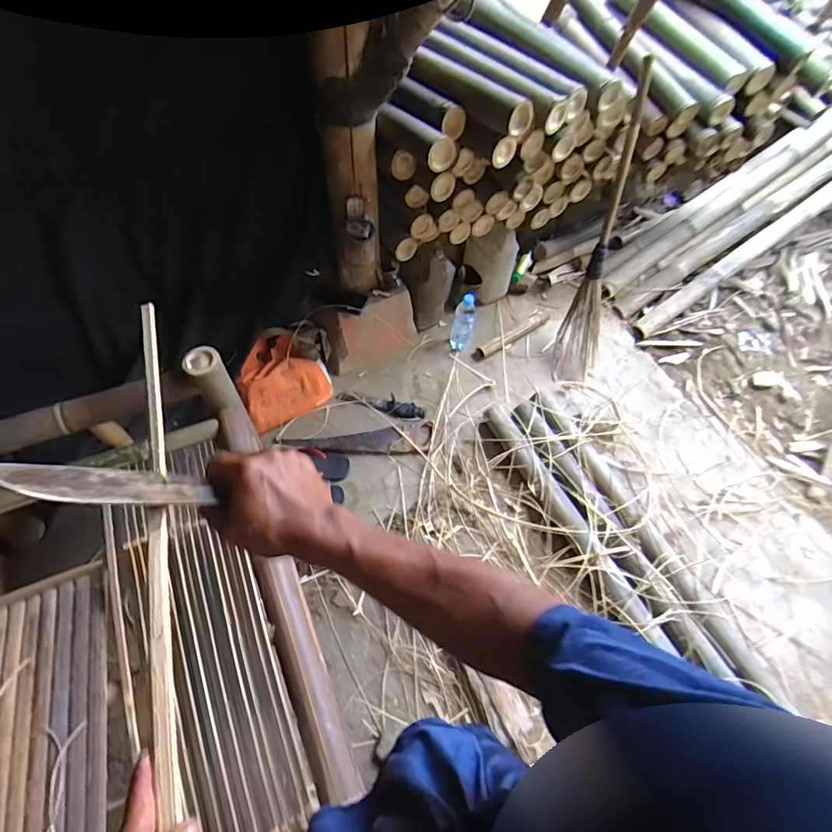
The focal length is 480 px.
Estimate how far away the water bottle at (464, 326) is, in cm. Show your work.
Endpoints: (470, 292), (457, 352)
Actual size: about 20.1 cm
Size in the image = sqrt((470 - 457)^2 + (352 - 292)^2) = 61 px
Depth = focal length * actual size / size in the image = 480 * 20.1 / 61 = 158.2 cm
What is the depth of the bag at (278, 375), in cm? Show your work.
Endpoints: (261, 335), (299, 417)
Actual size: about 27.7 cm
Size in the image = sqrt((299 - 261)^2 + (417 - 335)^2) = 90 px
Depth = focal length * actual size / size in the image = 480 * 27.7 / 90 = 147.7 cm
